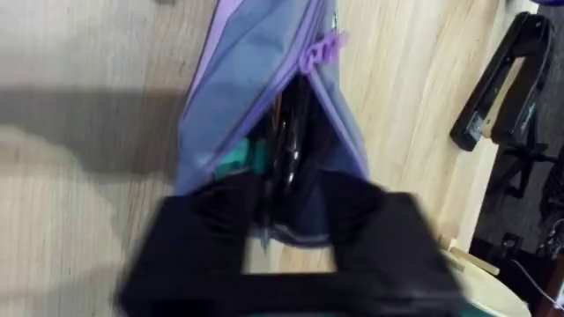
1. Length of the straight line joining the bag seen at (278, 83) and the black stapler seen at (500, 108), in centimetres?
29.9 centimetres.
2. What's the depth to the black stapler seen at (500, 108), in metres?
0.361 metres.
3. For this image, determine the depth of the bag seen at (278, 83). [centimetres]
18.8 centimetres.
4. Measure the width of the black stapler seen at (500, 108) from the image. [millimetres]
65 millimetres.
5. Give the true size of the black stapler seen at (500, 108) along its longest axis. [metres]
0.156 metres.
